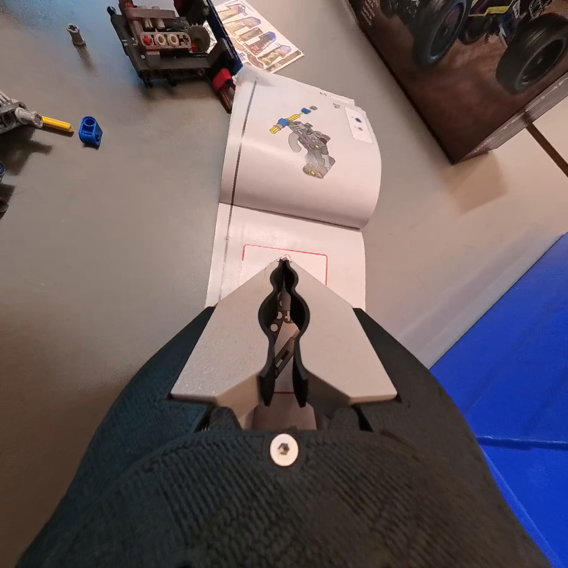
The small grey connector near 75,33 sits 6.2 in from the camera.
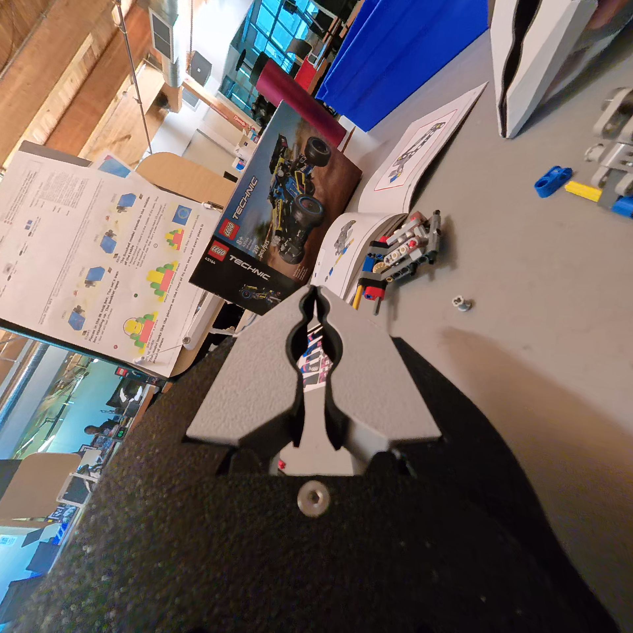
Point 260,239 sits 14.0 in from the camera.
